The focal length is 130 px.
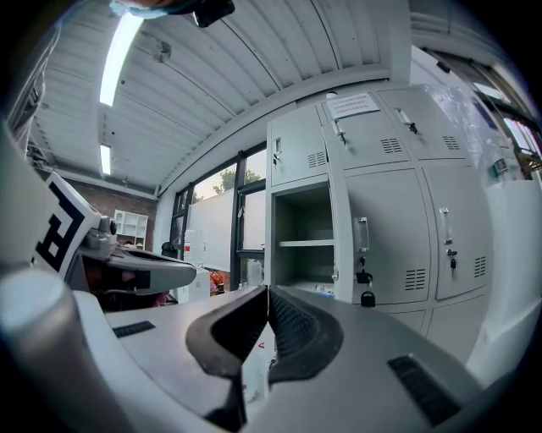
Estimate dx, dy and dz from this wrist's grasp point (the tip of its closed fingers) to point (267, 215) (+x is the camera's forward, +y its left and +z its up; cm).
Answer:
(43.2, 1.1, 6.9)

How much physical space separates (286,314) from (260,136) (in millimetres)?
2000

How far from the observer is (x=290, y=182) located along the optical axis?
509 mm

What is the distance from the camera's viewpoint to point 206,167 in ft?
7.423

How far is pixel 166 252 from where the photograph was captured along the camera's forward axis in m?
1.806

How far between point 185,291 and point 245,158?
1937 millimetres

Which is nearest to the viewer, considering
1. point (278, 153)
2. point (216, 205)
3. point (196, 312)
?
point (196, 312)

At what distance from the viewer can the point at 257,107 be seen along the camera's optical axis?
1.333 metres

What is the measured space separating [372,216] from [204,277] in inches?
61.14

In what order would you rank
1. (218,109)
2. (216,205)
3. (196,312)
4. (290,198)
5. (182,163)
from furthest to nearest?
1. (182,163)
2. (216,205)
3. (218,109)
4. (290,198)
5. (196,312)

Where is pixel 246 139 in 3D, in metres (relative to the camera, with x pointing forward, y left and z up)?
(1.676, 0.371, 1.172)

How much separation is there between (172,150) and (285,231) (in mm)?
2822

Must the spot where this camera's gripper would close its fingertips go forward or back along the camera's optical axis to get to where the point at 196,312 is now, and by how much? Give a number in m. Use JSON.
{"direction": "back", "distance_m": 0.051}

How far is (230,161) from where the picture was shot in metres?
2.046

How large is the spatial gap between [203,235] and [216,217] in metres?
0.619

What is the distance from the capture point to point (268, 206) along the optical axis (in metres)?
0.541

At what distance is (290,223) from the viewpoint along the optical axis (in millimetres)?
736

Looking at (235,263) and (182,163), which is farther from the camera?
(182,163)

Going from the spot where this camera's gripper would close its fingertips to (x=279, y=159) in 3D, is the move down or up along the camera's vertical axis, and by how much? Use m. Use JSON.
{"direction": "up", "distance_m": 0.330}

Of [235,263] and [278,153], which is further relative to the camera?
[235,263]

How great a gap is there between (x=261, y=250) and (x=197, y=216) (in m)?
1.678

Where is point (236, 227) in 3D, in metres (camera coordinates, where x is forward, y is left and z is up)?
(1.584, 0.439, -0.101)

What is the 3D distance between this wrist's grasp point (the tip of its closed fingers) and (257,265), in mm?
1511

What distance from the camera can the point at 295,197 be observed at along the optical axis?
25.53 inches

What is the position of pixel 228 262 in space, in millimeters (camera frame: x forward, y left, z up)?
(1658, 592, -597)

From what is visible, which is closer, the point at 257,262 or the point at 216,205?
the point at 257,262

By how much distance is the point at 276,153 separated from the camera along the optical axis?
1.888 ft
